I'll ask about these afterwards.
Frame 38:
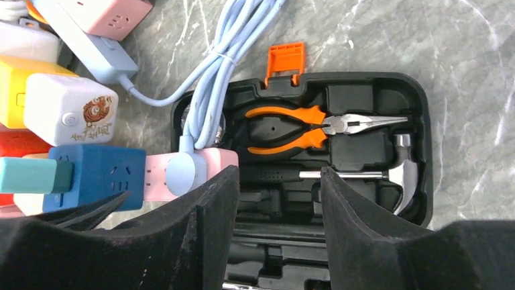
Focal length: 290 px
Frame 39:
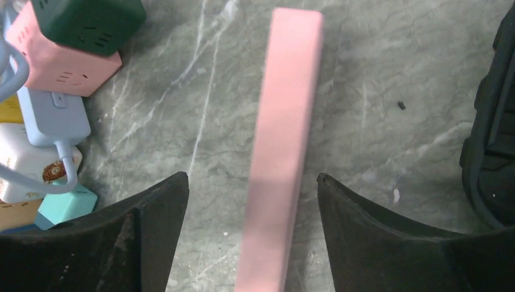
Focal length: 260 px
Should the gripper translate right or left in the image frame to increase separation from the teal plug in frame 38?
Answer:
Right.
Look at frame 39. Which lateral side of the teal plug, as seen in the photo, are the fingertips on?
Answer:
Right.
